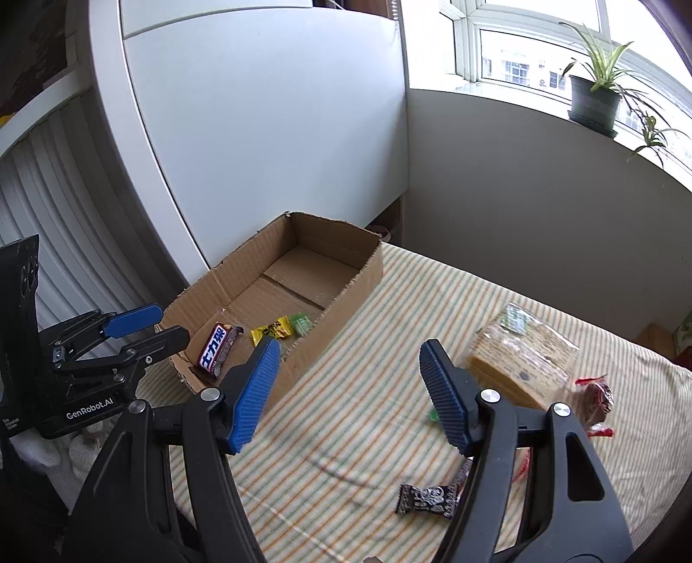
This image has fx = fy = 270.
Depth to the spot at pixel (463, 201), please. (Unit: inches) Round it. 27
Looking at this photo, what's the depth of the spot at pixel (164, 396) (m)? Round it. 0.24
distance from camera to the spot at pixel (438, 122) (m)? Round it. 0.58
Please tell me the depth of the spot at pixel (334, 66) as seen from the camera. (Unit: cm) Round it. 37
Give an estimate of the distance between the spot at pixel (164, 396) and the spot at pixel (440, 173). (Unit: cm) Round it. 78
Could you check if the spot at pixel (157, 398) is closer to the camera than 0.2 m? Nope
